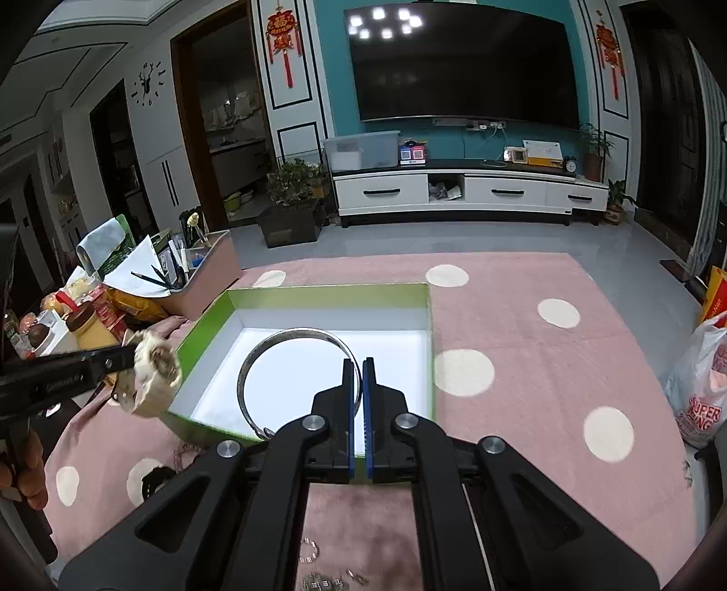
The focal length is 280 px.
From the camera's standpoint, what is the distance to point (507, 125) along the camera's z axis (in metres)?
1.530

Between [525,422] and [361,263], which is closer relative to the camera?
[525,422]

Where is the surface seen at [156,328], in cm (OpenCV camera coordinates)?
(-36.0, 5.9, 39.8)

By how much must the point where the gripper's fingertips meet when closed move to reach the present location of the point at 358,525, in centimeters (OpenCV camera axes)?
(-0.2, 15.0, 4.1)

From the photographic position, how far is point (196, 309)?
0.445 meters

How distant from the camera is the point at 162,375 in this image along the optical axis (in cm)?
15.1

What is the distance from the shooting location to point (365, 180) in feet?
5.483

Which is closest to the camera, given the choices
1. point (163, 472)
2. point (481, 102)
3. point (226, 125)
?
point (163, 472)

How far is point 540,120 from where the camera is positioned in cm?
139.2

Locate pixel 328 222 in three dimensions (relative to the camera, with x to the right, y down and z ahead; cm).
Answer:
(-22.8, -53.2, 199.3)

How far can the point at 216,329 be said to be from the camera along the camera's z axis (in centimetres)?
34.1

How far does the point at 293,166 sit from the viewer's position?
1791mm

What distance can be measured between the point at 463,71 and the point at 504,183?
0.849 meters

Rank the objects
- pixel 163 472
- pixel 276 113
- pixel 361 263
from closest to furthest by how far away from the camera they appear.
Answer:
pixel 163 472, pixel 361 263, pixel 276 113

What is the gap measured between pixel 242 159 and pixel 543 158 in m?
3.255

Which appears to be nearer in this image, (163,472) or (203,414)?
(163,472)

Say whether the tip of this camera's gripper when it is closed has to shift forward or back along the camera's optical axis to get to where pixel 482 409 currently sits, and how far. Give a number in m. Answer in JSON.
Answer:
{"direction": "forward", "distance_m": 0.114}

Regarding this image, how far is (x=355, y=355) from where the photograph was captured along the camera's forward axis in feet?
1.090

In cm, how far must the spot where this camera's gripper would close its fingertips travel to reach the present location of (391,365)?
19.0

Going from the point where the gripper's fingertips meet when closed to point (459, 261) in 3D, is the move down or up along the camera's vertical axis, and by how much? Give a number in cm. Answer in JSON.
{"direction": "up", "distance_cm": 9.8}

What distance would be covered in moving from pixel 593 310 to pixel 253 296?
50.9cm

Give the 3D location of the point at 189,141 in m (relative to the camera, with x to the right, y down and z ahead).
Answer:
(-1.564, -1.415, 1.940)

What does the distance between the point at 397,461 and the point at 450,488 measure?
18 mm

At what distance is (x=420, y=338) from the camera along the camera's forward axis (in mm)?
340

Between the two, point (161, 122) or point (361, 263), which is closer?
point (361, 263)

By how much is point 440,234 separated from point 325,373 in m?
1.505

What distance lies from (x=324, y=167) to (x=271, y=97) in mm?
738
